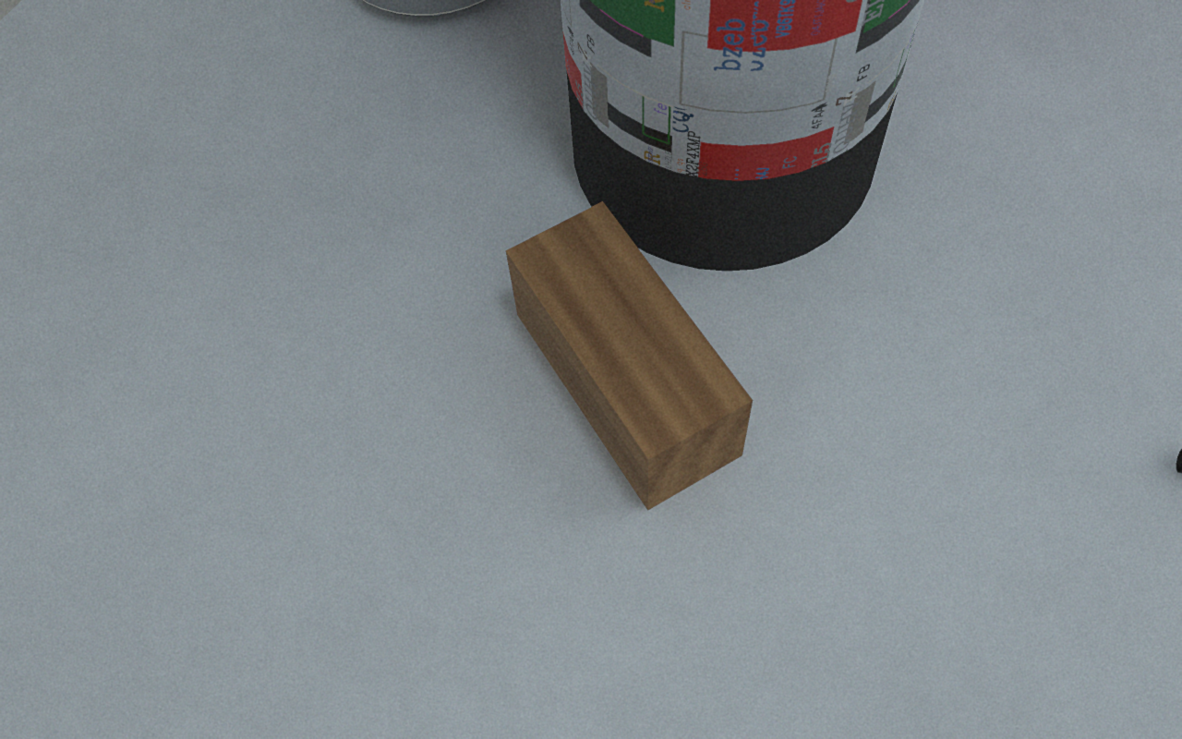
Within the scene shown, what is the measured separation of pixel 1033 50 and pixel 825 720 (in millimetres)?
214

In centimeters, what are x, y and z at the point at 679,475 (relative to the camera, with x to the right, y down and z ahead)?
(2.1, 2.5, 27.2)

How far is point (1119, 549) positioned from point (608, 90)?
0.535ft

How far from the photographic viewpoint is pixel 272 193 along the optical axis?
0.331m

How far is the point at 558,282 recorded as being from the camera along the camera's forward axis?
276mm

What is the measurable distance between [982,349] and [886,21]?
0.095m

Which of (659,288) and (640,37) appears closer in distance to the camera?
(640,37)

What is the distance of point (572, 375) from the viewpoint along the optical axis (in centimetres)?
28.2

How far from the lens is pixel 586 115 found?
0.952 feet

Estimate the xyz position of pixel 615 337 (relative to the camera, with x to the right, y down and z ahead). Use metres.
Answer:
(0.006, -0.007, 0.268)

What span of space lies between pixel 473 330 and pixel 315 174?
0.240 feet

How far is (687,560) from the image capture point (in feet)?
0.898

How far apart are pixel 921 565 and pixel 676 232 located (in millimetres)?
104

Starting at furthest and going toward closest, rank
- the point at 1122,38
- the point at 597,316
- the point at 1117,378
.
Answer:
the point at 1122,38 → the point at 1117,378 → the point at 597,316

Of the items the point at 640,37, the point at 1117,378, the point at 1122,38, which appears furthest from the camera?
the point at 1122,38

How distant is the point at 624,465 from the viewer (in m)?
0.279

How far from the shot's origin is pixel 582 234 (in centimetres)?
28.3

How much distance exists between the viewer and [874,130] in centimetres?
28.5

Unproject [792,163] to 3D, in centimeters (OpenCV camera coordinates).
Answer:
(4.9, -4.9, 27.4)

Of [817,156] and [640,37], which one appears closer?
[640,37]

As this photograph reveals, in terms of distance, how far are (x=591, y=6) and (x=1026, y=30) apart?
0.549 feet

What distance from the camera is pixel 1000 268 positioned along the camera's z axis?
0.310 meters
